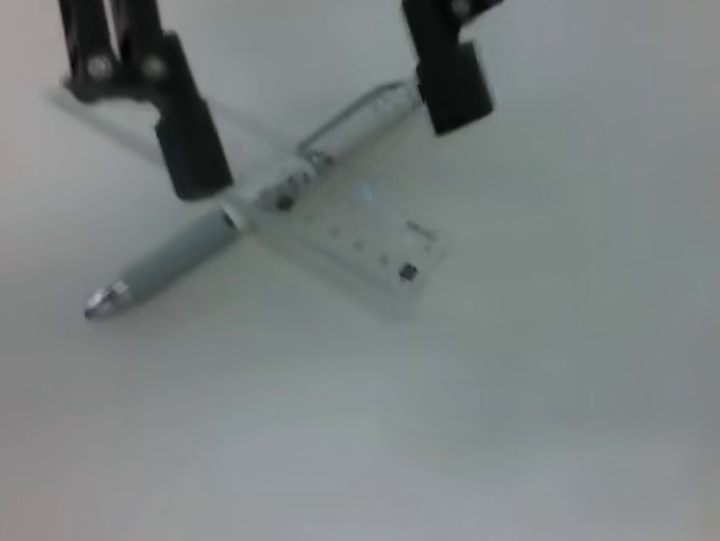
camera depth of the point at (x=410, y=175) (metres):
0.36
viewer distance to the point at (x=175, y=259) (metres):
0.34
depth reading for the point at (x=590, y=491) (metres):
0.31
